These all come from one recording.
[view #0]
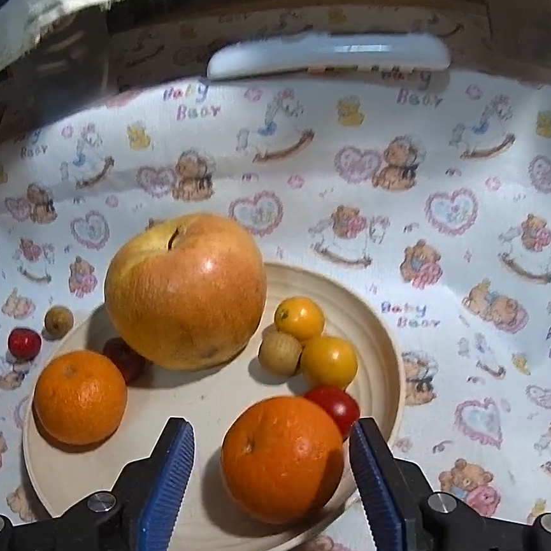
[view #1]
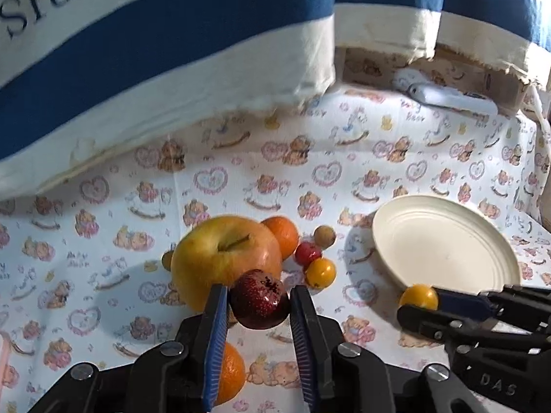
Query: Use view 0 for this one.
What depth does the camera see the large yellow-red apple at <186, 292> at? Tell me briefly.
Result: Estimated at 16.7 cm.
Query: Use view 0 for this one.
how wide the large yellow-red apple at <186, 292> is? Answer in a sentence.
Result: I'd estimate 8.1 cm.
